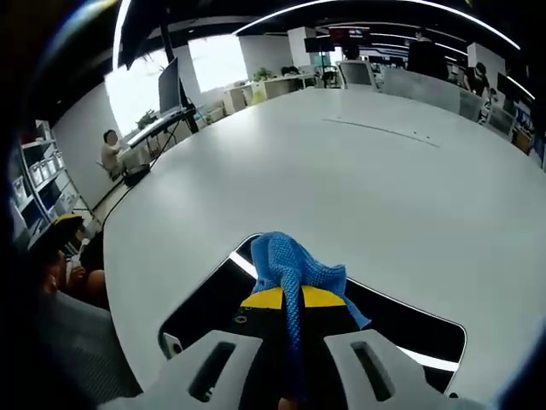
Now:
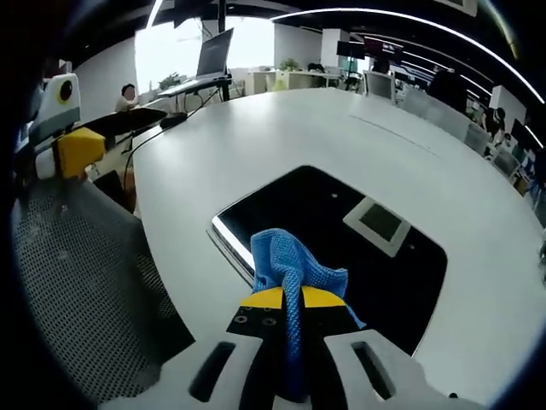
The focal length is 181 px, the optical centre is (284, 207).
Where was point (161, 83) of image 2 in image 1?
[139, 122]
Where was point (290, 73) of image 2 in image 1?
[265, 83]
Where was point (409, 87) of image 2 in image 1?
[386, 68]
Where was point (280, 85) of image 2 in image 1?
[258, 97]
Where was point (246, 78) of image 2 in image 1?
[223, 97]
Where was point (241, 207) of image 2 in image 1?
[181, 317]
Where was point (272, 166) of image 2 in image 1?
[217, 243]
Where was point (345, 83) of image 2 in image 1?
[322, 79]
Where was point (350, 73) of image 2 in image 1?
[324, 68]
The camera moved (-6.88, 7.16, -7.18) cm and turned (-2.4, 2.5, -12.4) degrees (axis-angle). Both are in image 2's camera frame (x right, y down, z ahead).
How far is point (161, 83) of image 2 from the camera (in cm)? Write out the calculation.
Same point in image 1: (139, 122)
Lens distortion: too large to triangulate
Estimated depth ≈ 165.7 cm
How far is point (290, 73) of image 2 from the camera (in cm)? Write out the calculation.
Same point in image 1: (265, 83)
Lens distortion: too large to triangulate
Estimated depth ≈ 305.7 cm
